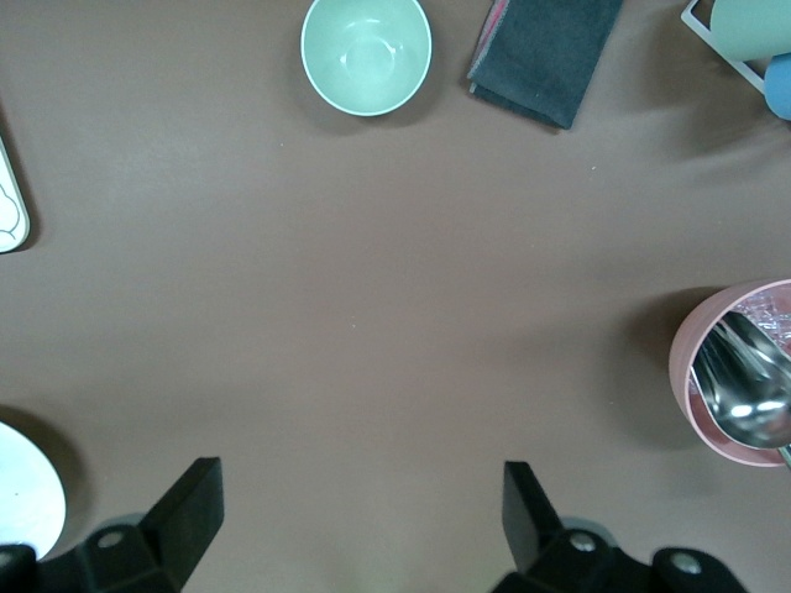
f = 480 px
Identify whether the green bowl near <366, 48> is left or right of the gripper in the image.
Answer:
Left
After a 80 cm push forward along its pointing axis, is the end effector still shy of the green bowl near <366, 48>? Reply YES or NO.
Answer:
NO
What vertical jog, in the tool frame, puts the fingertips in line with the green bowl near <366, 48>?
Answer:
27.2 cm up
